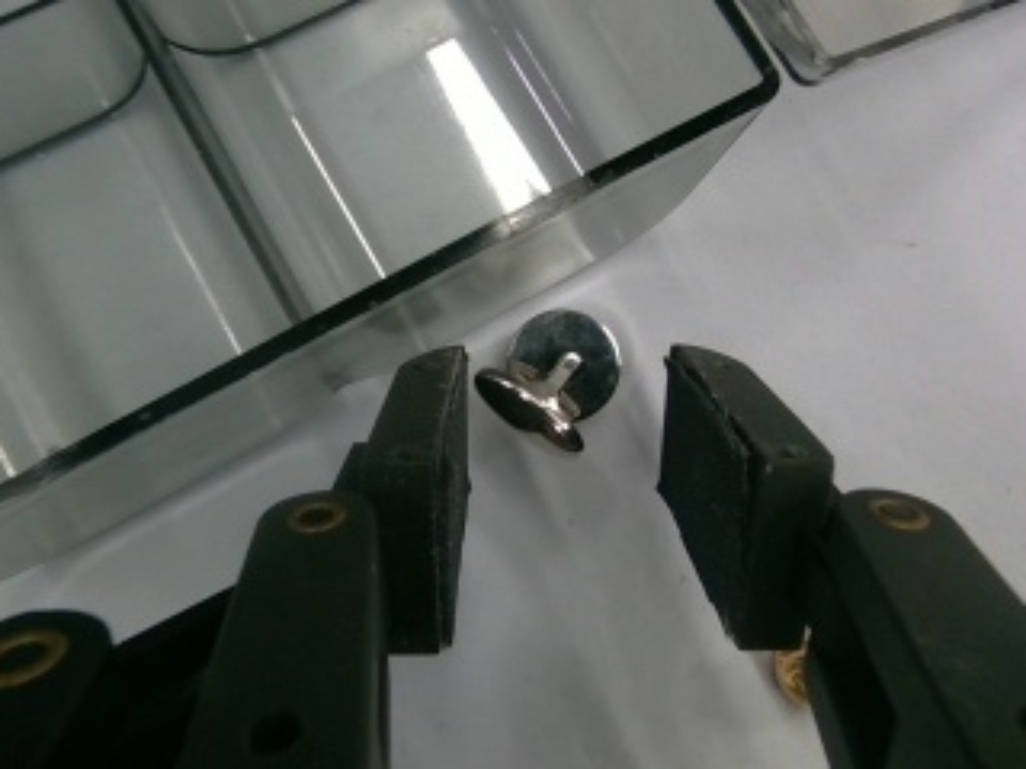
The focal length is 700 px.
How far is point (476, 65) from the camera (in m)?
0.120
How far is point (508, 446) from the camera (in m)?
0.114
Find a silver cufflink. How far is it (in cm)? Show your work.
Location: (556, 386)
Endpoints: (512, 350), (605, 401)
Size in pixels = sqrt((605 - 512)^2 + (401 - 350)^2) = 106 px
Real size ≈ 1.6 cm
Distance = focal length * real size / size in pixels = 700 * 1.6 / 106 = 10.6 cm
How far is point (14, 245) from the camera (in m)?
0.110
